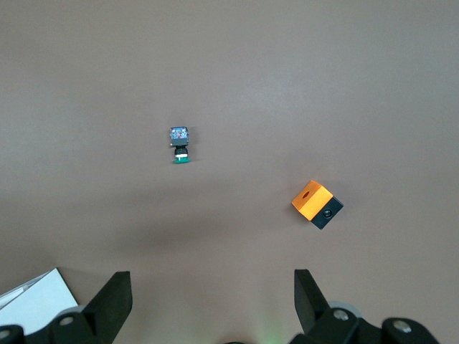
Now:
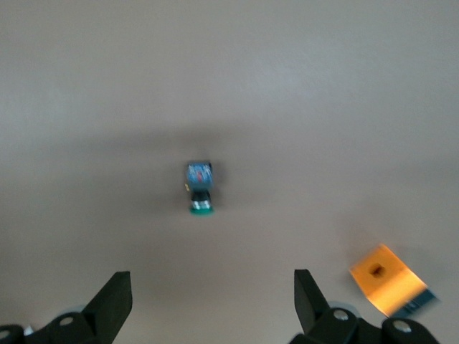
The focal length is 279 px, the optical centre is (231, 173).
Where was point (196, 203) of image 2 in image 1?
[177, 156]
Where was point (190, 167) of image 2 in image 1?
[172, 129]
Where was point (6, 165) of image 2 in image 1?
[43, 138]
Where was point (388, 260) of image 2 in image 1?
[313, 187]
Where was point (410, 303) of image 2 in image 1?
[325, 210]
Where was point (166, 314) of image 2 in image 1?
[160, 248]
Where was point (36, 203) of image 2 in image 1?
[64, 166]
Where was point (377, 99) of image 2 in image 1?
[294, 78]
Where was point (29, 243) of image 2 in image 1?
[57, 197]
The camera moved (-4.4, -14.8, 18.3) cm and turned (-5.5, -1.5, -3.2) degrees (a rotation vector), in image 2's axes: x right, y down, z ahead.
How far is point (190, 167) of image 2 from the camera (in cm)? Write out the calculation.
Same point in image 1: (172, 129)
Lens distortion: small
With the camera's turn undone = (172, 129) rotated by (5.5, 1.5, 3.2) degrees = (182, 98)
Shift in y = 98 − 167 = -69 px
Pixels from centre = 98 − 173 = -75 px
Depth = (focal length × move down − pixels from centre × move ahead) ÷ shift = (279 × (-14.8) − (-75) × 18.3) ÷ (-69) = (-4129.2 − (-1372.5)) ÷ (-69) = -2756.7 ÷ (-69) = 40.0 cm
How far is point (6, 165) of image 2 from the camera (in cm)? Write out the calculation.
Same point in image 1: (43, 138)
Lens distortion: small
With the camera's turn undone = (43, 138) rotated by (5.5, 1.5, 3.2) degrees = (53, 101)
Shift in y = 101 − 165 = -64 px
Pixels from centre = 101 − 173 = -72 px
Depth = (focal length × move down − pixels from centre × move ahead) ÷ shift = (279 × (-14.8) − (-72) × 18.3) ÷ (-64) = (-4129.2 − (-1317.6)) ÷ (-64) = -2811.6 ÷ (-64) = 43.9 cm
